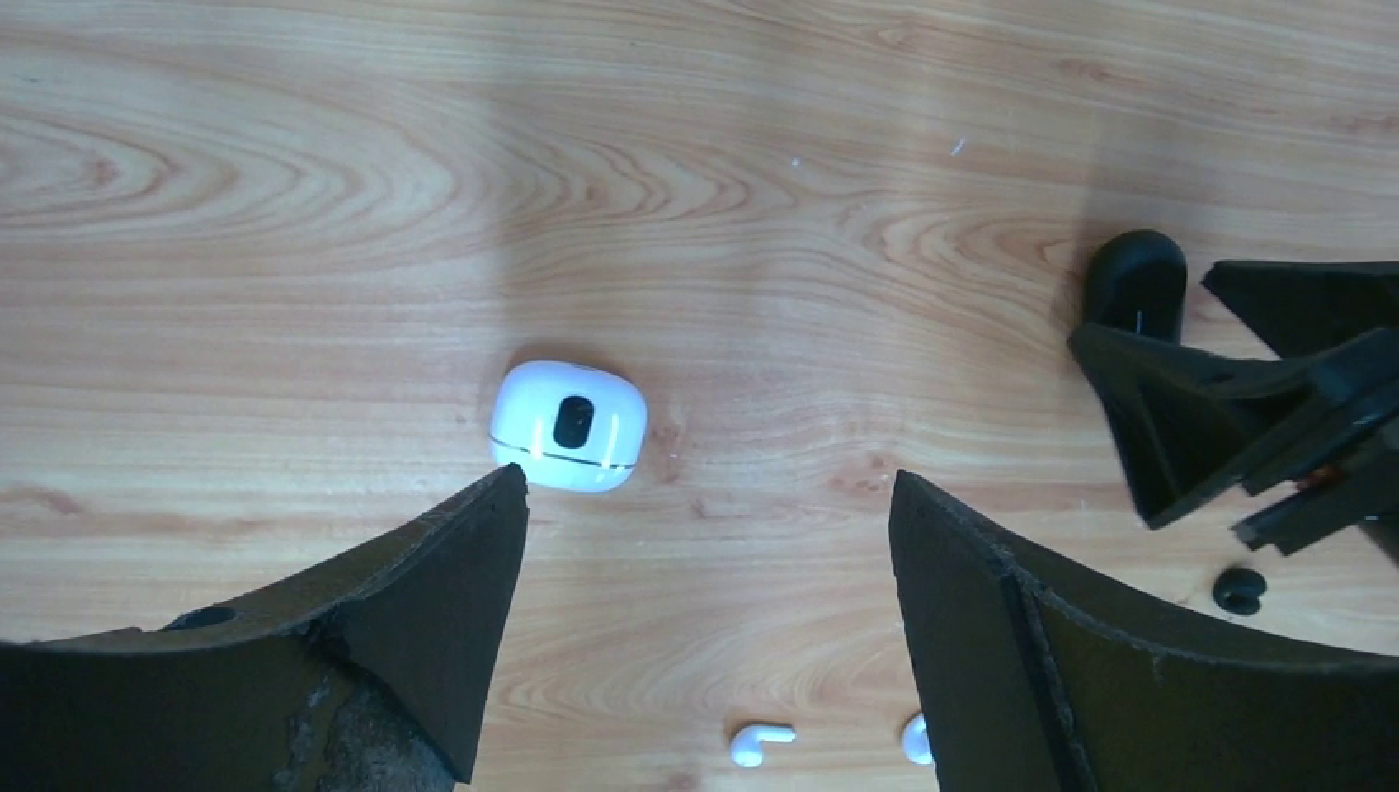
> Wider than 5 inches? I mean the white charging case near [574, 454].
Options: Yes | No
No
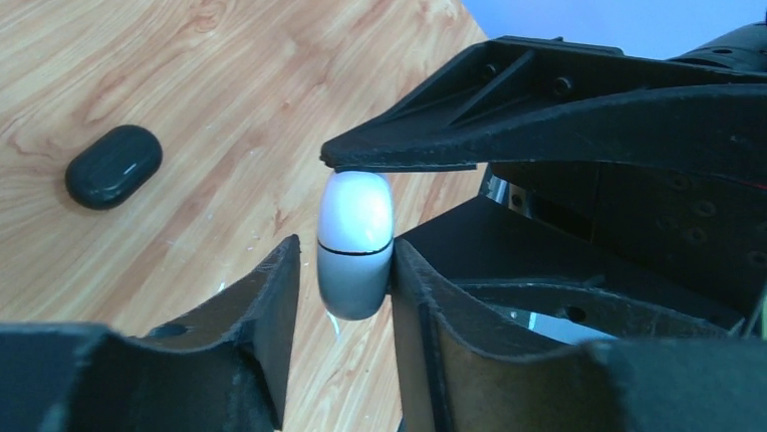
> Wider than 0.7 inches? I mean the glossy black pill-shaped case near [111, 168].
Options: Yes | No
Yes
